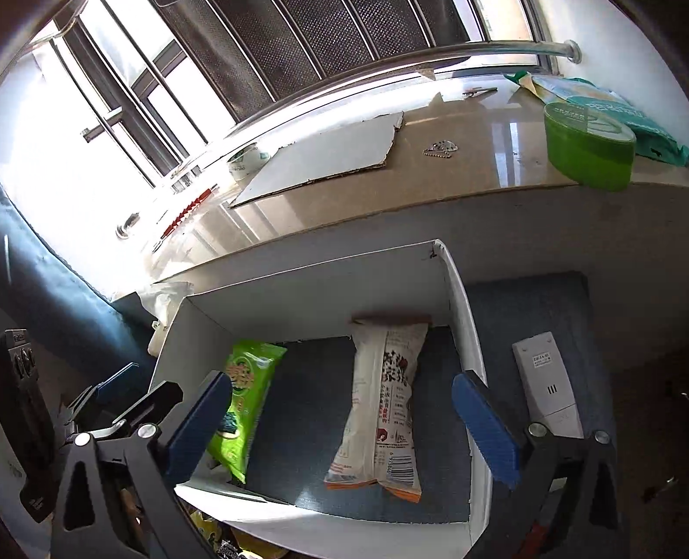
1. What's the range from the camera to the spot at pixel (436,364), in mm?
Around 236 mm
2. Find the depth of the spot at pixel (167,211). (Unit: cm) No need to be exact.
Around 72 cm
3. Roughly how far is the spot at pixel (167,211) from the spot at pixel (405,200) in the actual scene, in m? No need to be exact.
Around 0.81 m
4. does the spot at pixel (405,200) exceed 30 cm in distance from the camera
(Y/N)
N
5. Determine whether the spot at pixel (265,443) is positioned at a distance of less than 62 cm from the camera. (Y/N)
Y
